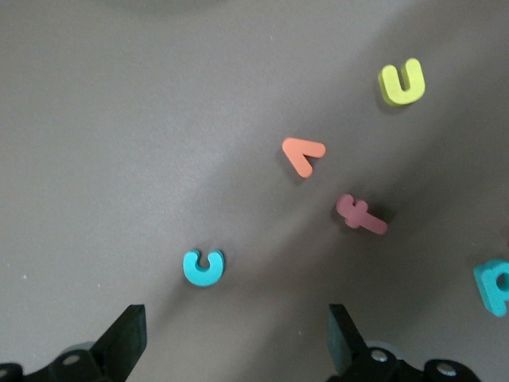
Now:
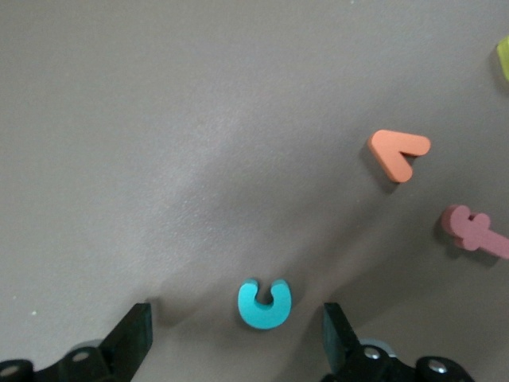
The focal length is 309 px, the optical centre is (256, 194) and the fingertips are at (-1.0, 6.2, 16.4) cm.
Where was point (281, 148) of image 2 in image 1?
[217, 150]
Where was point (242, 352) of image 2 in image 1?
[188, 303]
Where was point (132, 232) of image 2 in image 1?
[102, 214]
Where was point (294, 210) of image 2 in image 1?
[227, 198]
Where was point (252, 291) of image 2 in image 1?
[194, 258]
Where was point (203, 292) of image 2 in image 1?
[158, 259]
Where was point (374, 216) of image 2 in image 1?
[287, 202]
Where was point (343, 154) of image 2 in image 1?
[264, 155]
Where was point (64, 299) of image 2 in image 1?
[49, 266]
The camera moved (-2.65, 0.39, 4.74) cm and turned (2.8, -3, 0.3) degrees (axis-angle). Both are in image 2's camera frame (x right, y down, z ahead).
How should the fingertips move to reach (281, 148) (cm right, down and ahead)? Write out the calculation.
Same point in image 1: (217, 150)
Lens distortion: small
Without the rotation = (217, 150) rotated by (-2.8, 3, -0.3) degrees = (233, 166)
Parallax in x = 233 - 281 = -48 px
Pixels from centre = 233 - 256 = -23 px
Depth = (focal length * move right - pixels from centre * move ahead) / parallax = (309 * (-2.65) - (-23) * 4.74) / (-48) = (-818.85 - (-109.02)) / (-48) = -709.83 / (-48) = 14.8 cm
Right of the camera = (x - centre x) * depth / focal length = (281 - 256) * 14.8 / 309 = 1.2 cm
Down from the camera = (y - centre y) * depth / focal length = (148 - 194) * 14.8 / 309 = -2.2 cm
From the fingertips = (right, down, depth) - fingertips = (1.2, -2.2, 14.8) - (-1.0, 6.2, 16.4) = (2.2, -8.4, -1.6) cm
Would closing now pinch that exact spot? no
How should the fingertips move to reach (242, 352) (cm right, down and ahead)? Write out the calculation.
Same point in image 1: (188, 303)
Lens distortion: small
Without the rotation = (188, 303) rotated by (-2.8, 3, -0.3) degrees = (204, 319)
Parallax in x = 204 - 242 = -38 px
Pixels from centre = 204 - 256 = -52 px
Depth = (focal length * move right - pixels from centre * move ahead) / parallax = (309 * (-2.65) - (-52) * 4.74) / (-38) = (-818.85 - (-246.48)) / (-38) = -572.37 / (-38) = 15.1 cm
Right of the camera = (x - centre x) * depth / focal length = (242 - 256) * 15.1 / 309 = -0.7 cm
Down from the camera = (y - centre y) * depth / focal length = (352 - 194) * 15.1 / 309 = 7.7 cm
From the fingertips = (right, down, depth) - fingertips = (-0.7, 7.7, 15.1) - (-1.0, 6.2, 16.4) = (0.3, 1.5, -1.3) cm
Would closing now pinch that exact spot? maybe
